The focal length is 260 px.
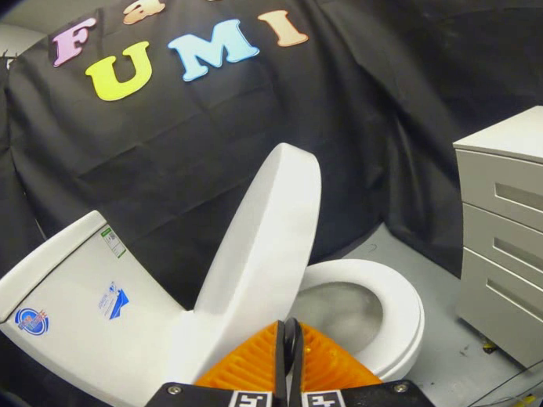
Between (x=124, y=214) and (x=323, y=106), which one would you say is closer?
(x=124, y=214)

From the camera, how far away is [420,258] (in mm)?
931

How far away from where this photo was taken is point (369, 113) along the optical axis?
3.418 feet

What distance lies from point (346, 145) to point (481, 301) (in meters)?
0.91

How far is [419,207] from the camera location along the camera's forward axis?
1.00m

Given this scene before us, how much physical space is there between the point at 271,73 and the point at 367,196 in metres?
0.80

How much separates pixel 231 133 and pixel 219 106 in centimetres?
14.3

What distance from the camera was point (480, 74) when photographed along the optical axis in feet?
1.77

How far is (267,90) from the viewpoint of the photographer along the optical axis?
99.1 cm

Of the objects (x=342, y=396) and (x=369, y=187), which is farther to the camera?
(x=369, y=187)

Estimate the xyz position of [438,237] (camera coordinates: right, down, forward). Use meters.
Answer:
(0.723, 0.163, 0.937)

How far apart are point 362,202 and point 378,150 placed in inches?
11.56

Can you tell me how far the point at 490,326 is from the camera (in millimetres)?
380

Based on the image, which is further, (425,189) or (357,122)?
(357,122)

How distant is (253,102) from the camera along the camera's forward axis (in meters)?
0.99

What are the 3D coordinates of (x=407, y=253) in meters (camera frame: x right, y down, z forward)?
(0.598, 0.251, 0.996)

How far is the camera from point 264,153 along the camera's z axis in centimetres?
101.7

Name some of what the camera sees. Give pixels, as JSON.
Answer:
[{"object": "raised toilet lid", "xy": [262, 238]}, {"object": "toilet seat", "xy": [403, 316]}, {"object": "drawer cabinet", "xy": [536, 238]}]
